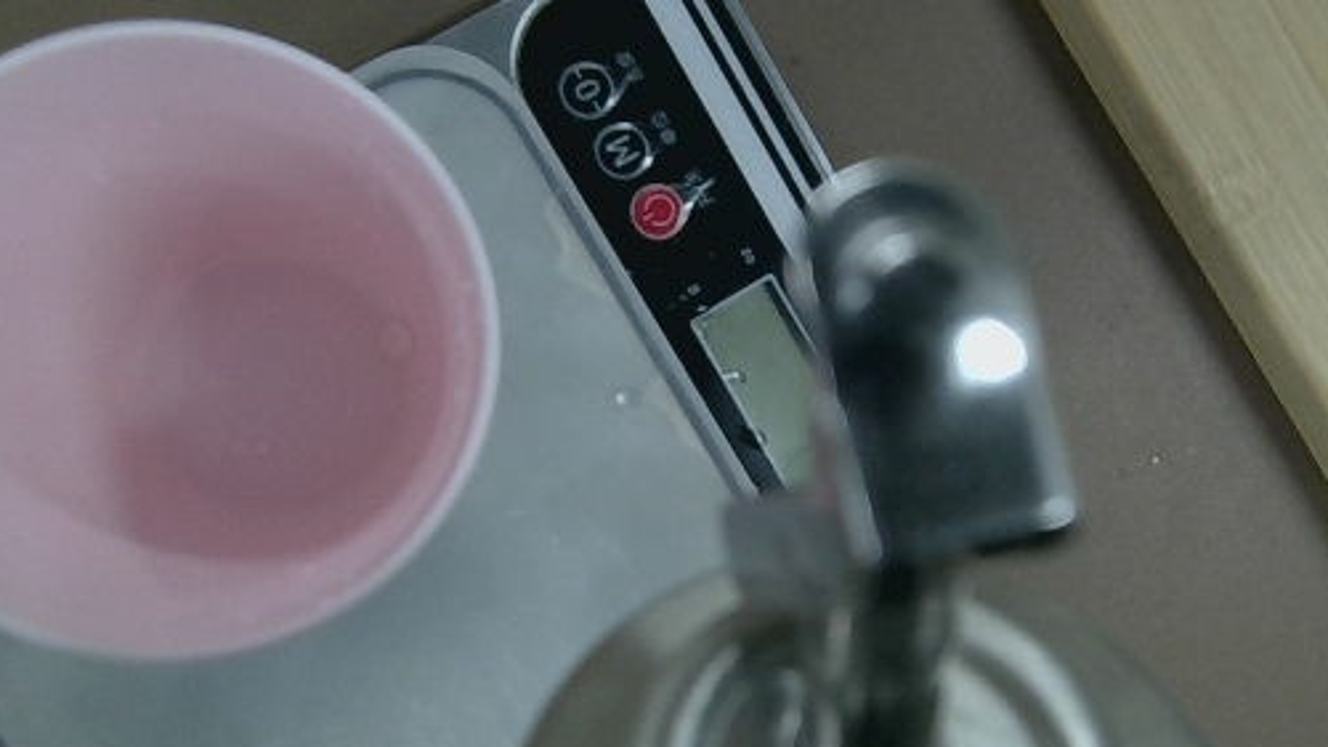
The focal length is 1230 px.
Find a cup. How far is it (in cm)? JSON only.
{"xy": [181, 304], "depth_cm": 22.0}
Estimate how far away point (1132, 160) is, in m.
0.30
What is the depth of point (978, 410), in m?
0.11
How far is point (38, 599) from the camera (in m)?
0.15
